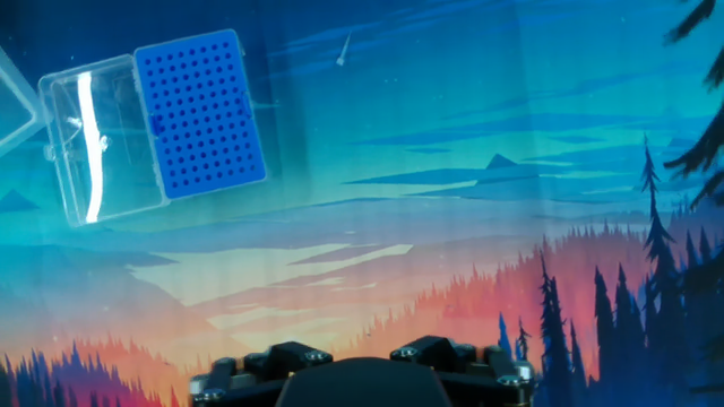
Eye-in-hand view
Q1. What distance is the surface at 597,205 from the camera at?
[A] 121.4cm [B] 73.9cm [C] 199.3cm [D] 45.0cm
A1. D

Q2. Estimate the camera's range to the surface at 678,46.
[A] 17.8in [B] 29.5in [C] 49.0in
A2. A

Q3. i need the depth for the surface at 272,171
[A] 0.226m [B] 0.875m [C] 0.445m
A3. C

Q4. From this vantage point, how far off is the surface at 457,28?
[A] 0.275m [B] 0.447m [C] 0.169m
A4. B

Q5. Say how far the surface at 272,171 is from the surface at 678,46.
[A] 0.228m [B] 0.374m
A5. B

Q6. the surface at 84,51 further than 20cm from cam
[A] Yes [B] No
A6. A

